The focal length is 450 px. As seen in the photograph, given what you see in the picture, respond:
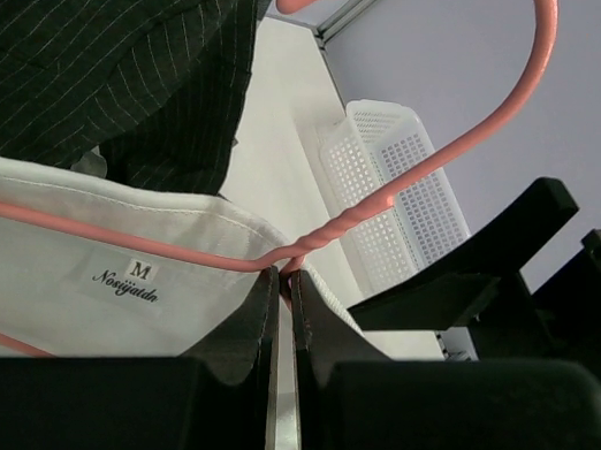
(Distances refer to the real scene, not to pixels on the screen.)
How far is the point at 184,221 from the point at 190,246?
0.44 inches

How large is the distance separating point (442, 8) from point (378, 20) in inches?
5.27

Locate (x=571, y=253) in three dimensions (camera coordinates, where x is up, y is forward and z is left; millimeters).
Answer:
(-48, 754, -454)

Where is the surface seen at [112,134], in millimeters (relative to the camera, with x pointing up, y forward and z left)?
(71, 347, 148)

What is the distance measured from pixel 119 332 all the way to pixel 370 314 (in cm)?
12.2

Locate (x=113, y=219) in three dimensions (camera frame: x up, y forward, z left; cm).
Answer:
(0.2, 15.0, 6.3)

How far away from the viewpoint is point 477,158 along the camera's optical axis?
832 millimetres

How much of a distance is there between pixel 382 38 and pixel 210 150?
0.615 metres

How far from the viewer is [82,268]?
0.167m

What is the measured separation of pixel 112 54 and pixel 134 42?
0.055ft

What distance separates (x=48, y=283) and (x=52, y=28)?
16.8 centimetres

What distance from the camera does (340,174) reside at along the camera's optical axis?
744 millimetres

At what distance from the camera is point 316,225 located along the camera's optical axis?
70.9cm

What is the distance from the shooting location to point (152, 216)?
0.497 feet

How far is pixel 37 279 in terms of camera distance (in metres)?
0.169

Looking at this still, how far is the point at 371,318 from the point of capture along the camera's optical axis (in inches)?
9.36

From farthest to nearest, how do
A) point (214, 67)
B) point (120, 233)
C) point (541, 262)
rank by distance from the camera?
point (541, 262) → point (214, 67) → point (120, 233)

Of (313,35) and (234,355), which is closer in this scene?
(234,355)

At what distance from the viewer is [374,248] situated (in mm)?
722

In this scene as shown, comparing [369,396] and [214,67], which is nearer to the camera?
[369,396]

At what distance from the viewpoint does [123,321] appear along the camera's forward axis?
0.182 meters

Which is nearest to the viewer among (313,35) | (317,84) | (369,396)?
(369,396)

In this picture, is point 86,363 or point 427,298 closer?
point 86,363
